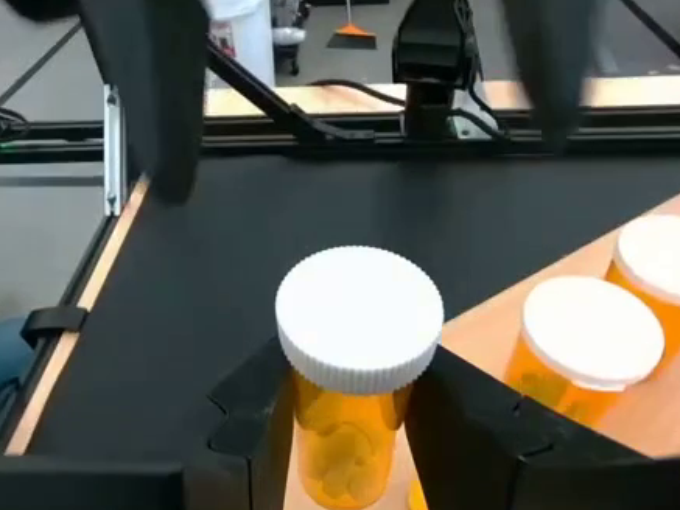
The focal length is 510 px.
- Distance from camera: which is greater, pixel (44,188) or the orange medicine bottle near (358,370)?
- Pixel (44,188).
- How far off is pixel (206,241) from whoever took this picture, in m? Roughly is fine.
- 0.53 m.
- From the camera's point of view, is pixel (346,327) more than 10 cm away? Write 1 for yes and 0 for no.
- 0
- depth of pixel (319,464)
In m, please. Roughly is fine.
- 0.10 m.
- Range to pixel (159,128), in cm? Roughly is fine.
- 9 cm.
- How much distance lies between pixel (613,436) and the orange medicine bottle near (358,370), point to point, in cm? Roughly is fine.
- 20 cm.
